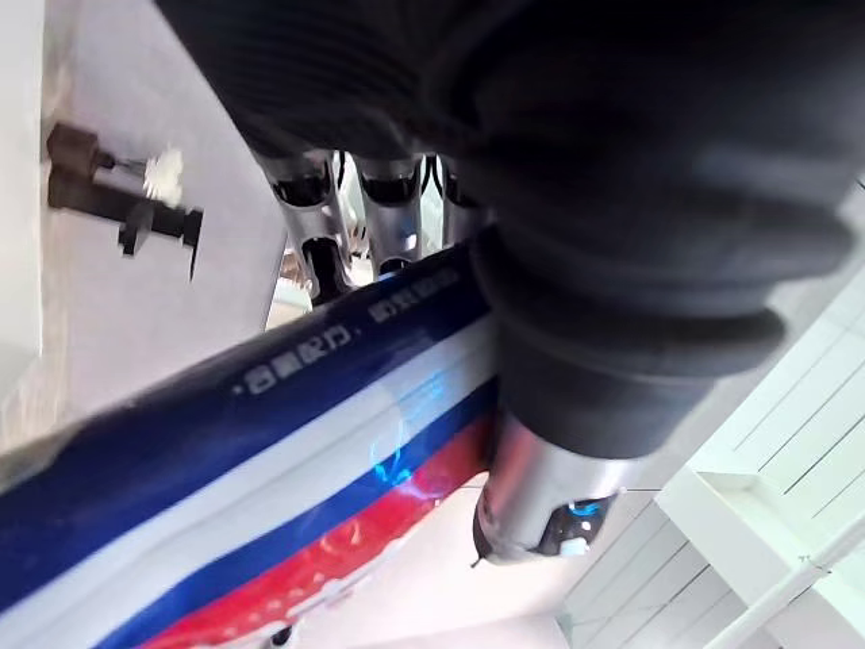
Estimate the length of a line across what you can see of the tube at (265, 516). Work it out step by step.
Actual size: about 5.7 cm
Edges: (195, 367), (309, 610)
Size in the image = sqrt((309 - 195)^2 + (610 - 367)^2) = 268 px
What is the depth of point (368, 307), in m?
0.082
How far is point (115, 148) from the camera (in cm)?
50.6
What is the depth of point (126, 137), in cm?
50.5
